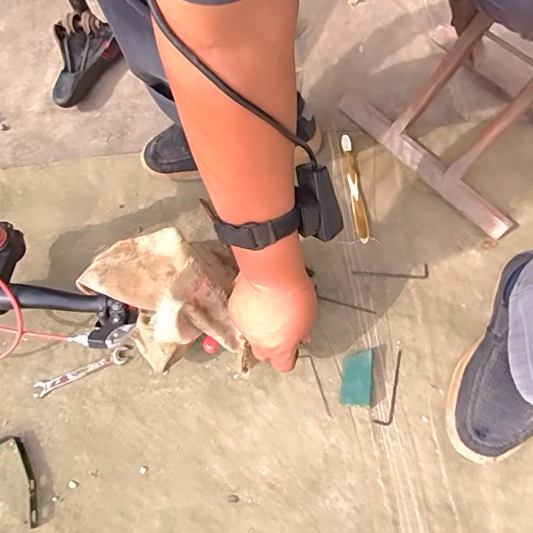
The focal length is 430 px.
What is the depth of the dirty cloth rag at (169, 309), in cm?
47.9
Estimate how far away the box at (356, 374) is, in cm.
51.1
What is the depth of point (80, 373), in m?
0.52
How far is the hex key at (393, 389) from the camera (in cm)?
51.4
